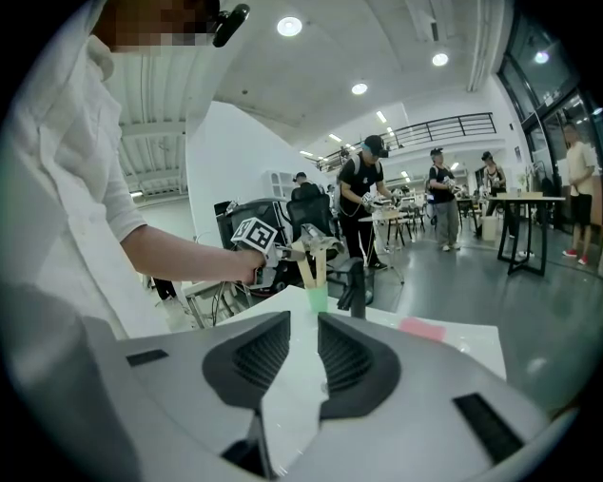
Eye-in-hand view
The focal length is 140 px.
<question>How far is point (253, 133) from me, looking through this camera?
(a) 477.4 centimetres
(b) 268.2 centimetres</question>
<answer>(b)</answer>
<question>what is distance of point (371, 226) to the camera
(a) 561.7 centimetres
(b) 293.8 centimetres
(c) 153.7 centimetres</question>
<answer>(c)</answer>
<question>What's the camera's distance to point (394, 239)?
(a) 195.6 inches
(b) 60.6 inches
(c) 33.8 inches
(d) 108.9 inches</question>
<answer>(d)</answer>
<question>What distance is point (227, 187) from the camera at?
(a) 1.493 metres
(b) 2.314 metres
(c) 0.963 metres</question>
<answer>(b)</answer>
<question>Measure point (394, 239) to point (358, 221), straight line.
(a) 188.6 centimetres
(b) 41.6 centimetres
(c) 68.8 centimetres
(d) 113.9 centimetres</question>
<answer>(a)</answer>
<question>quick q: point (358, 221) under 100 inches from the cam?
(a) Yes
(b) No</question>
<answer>(a)</answer>
